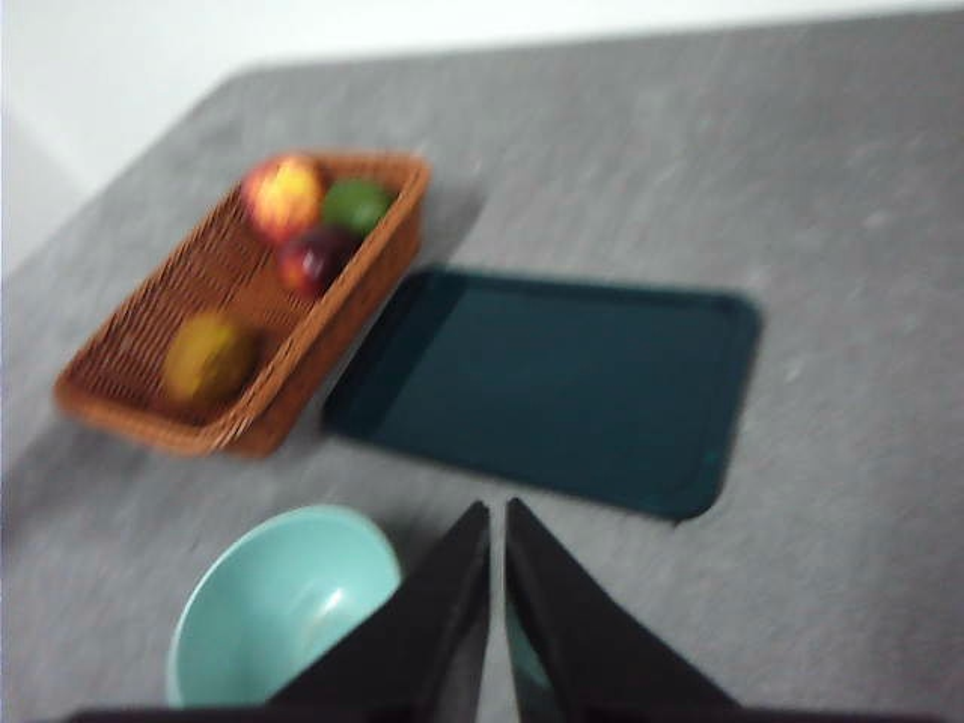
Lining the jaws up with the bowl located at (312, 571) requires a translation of 101 mm to the left and 174 mm down.
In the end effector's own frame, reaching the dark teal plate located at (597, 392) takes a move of 63 mm to the right, 98 mm down and 279 mm forward.
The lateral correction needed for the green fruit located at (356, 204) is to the left.
